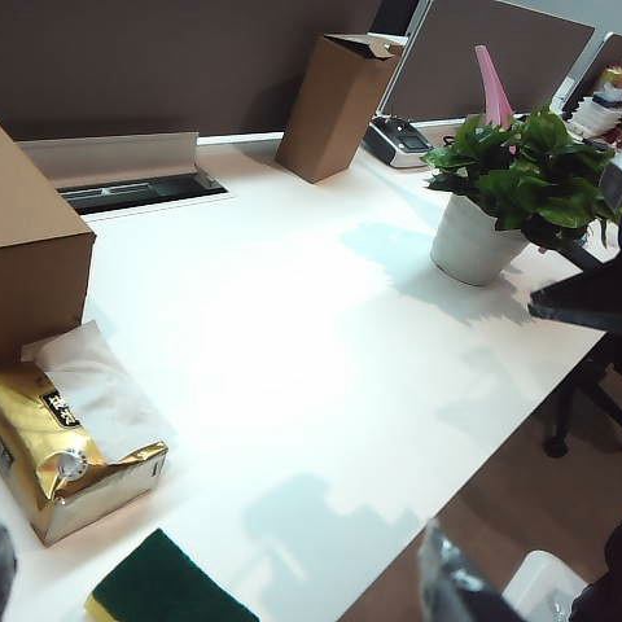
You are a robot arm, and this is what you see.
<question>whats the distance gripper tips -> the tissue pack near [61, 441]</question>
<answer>37.9 cm</answer>
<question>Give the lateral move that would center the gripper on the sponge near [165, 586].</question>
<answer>Left 6.9 cm</answer>
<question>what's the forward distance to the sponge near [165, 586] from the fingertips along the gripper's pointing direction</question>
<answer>20.7 cm</answer>
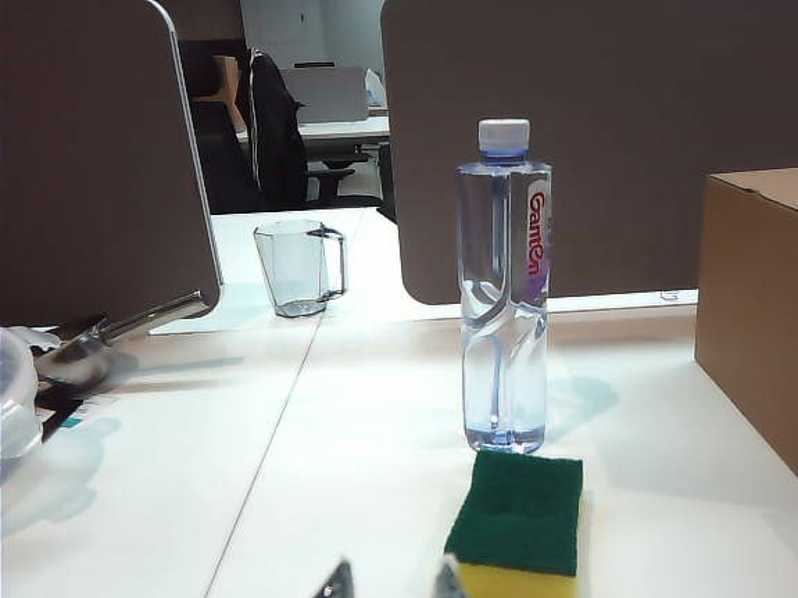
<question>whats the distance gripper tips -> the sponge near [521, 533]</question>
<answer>26.3 cm</answer>
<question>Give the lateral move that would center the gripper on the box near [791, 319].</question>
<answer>Right 22.6 cm</answer>
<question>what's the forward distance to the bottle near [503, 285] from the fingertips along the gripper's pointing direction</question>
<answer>31.2 cm</answer>
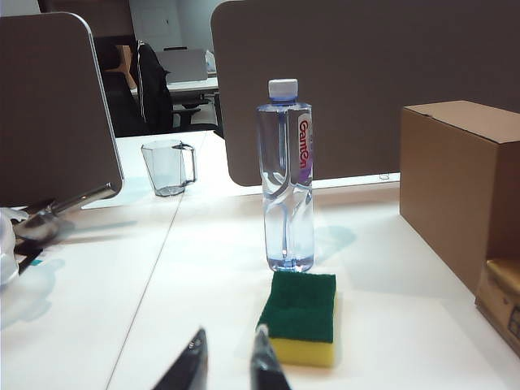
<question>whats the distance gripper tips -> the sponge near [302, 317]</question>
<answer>26.8 cm</answer>
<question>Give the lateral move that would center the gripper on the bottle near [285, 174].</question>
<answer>Right 2.7 cm</answer>
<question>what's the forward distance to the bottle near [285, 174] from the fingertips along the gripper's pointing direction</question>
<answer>31.1 cm</answer>
